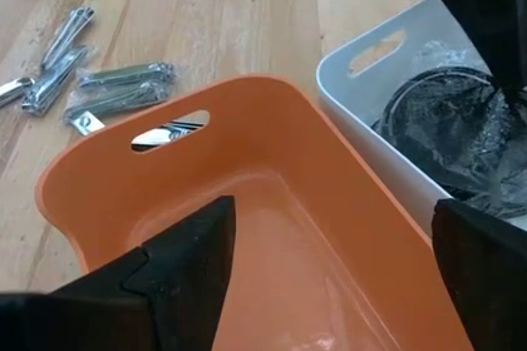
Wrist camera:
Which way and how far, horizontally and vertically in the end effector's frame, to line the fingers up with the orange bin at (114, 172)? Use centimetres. left 10.9; down 4.0
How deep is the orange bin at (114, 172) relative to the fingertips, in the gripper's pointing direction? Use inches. 4.2
